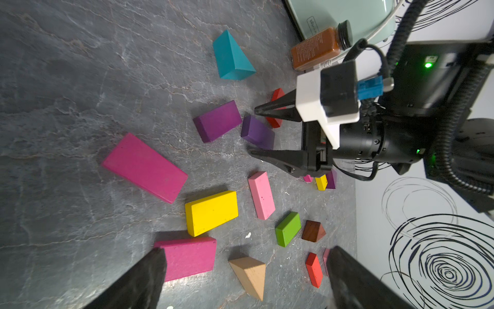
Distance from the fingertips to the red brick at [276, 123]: 22.7cm.
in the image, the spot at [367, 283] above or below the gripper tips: Below.
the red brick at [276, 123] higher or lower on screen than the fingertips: Higher.
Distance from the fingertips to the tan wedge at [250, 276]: 13.3cm.
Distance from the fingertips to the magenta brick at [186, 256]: 9.4cm.
